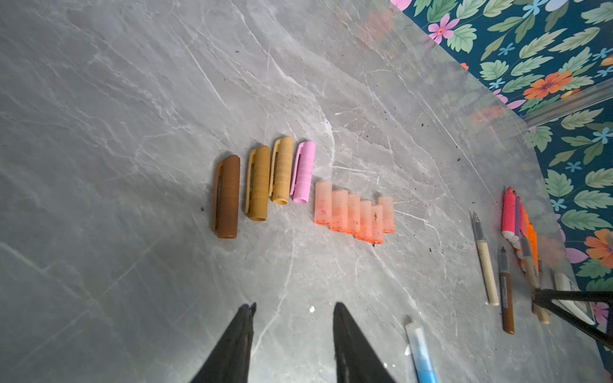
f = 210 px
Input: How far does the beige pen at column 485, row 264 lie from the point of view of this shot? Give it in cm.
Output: About 31 cm.
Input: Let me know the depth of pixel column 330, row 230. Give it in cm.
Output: About 20 cm.
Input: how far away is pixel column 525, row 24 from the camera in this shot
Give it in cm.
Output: About 45 cm.
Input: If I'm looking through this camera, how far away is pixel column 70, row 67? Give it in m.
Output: About 0.13 m.
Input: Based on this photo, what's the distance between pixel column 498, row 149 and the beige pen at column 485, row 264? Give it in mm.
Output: About 313 mm.
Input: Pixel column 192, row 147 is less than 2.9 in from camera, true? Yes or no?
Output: No.
